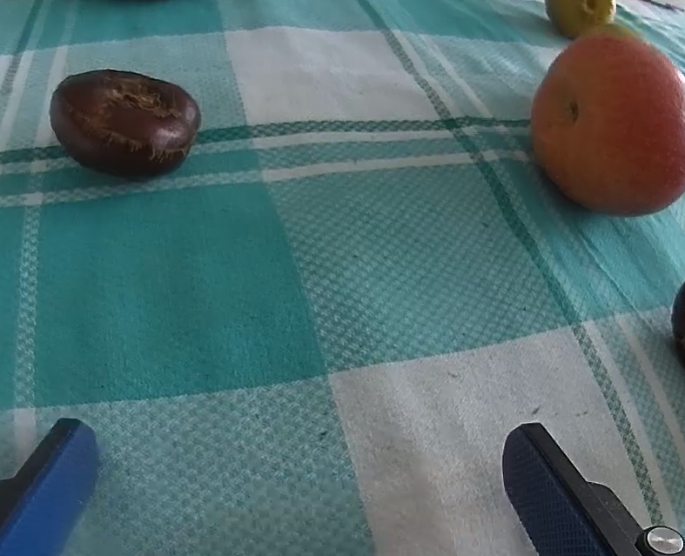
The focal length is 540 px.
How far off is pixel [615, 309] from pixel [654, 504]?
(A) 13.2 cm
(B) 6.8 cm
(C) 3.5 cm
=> B
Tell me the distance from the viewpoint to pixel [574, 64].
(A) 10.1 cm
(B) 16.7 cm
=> B
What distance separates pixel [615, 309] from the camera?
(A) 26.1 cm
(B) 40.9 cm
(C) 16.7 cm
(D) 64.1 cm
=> C
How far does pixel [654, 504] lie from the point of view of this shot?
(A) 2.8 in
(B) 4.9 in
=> B
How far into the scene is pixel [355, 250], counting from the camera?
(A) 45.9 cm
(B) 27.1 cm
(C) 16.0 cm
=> C
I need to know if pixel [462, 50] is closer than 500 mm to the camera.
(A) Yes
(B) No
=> A
